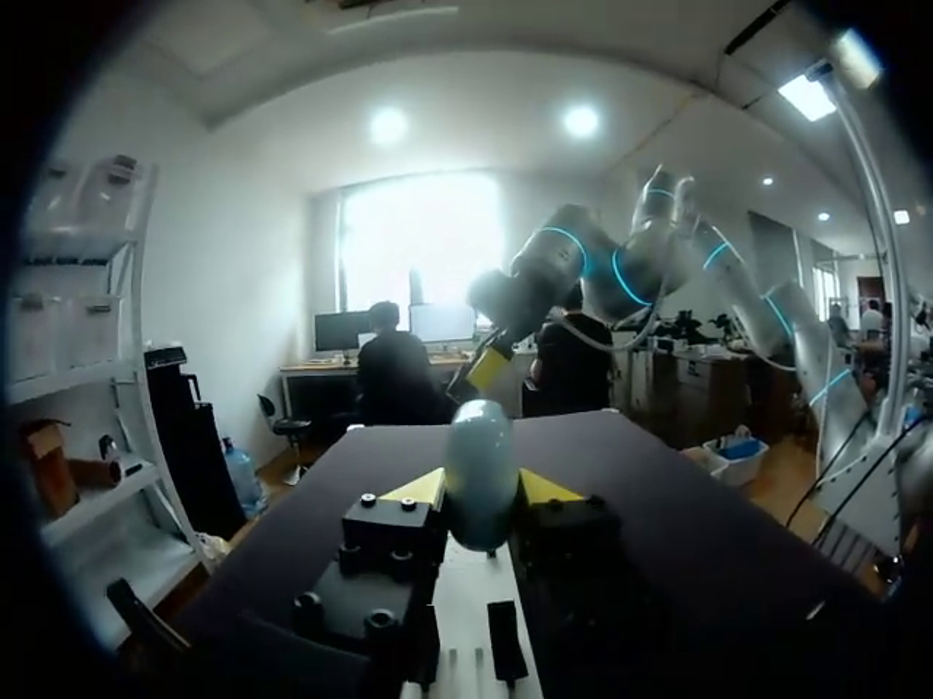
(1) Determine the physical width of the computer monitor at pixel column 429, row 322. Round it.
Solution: Looks like 31 cm.
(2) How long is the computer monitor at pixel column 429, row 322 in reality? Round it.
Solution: About 57 cm.
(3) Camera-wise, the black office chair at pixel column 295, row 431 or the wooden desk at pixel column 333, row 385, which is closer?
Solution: Looks like the black office chair.
